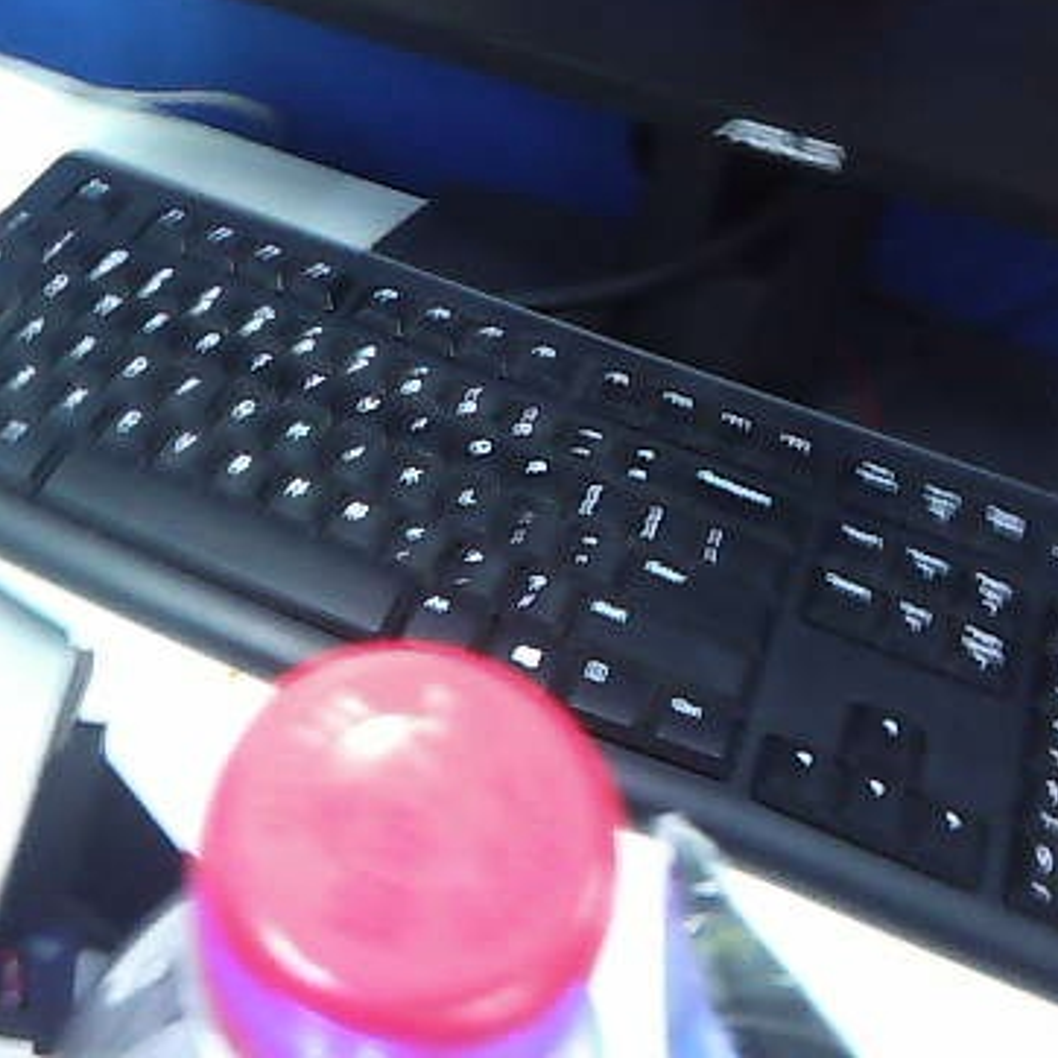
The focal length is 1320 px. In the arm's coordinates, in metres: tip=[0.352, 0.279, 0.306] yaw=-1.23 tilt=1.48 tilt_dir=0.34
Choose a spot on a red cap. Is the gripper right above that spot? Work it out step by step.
Red cap: pixel (407, 837)
Going straight down, the gripper lands at: (307, 868)
Error right in the image ≈ 0.007 m
Error up in the image ≈ -0.002 m
Image right, in the arm's axes = (cos(yaw), sin(yaw)) = (cos(-1.23), sin(-1.23)) = (0.334, -0.942)
Image up, in the arm's axes = (-sin(yaw), cos(yaw)) = (0.942, 0.334)
Move = error right × image right + error up × image up = 0.007 × (0.334, -0.942) + (-0.002) × (0.942, 0.334) = (0.000, -0.007) m
Goal = tip + move = (0.352, 0.279) + (0.000, -0.007) = (0.352, 0.272) m
Distance to move = √(0.000² + (-0.007)²) = 0.007 m
Lined up (within 0.02 m)? 0.007 < 0.02, so yes
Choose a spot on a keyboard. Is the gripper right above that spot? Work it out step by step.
Keyboard: pixel (650, 533)
Going straight down, the gripper lands at: (307, 868)
Error right in the image ≈ 0.087 m
Error up in the image ≈ 0.229 m
Image right, in the arm's axes = (cos(yaw), sin(yaw)) = (cos(-1.23), sin(-1.23)) = (0.334, -0.942)
Image up, in the arm's axes = (-sin(yaw), cos(yaw)) = (0.942, 0.334)
Move = error right × image right + error up × image up = 0.087 × (0.334, -0.942) + 0.229 × (0.942, 0.334) = (0.245, -0.005) m
Goal = tip + move = (0.352, 0.279) + (0.245, -0.005) = (0.597, 0.274) m
Distance to move = √(0.245² + (-0.005)²) = 0.245 m
Lined up (within 0.02 m)? 0.245 ≥ 0.02, so no
